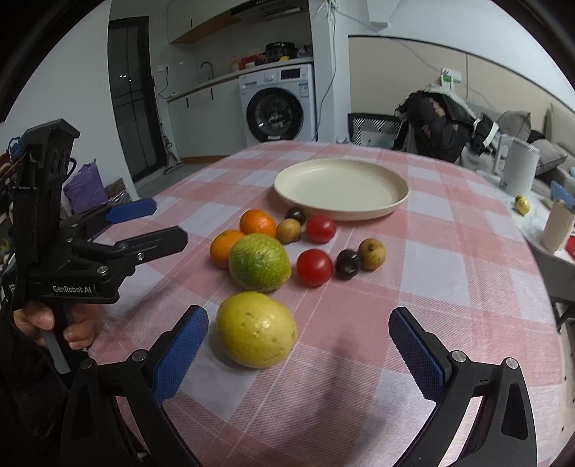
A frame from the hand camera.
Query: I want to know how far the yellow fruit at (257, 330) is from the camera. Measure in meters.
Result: Approximately 0.110 m
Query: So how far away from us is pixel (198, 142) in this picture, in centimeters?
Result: Approximately 206.7 cm
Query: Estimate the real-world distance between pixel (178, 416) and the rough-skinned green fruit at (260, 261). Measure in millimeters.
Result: Approximately 130 mm
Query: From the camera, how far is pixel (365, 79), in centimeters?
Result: Approximately 145.2 cm
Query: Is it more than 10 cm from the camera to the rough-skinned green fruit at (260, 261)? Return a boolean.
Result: True
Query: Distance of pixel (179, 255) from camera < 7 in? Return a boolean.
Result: False
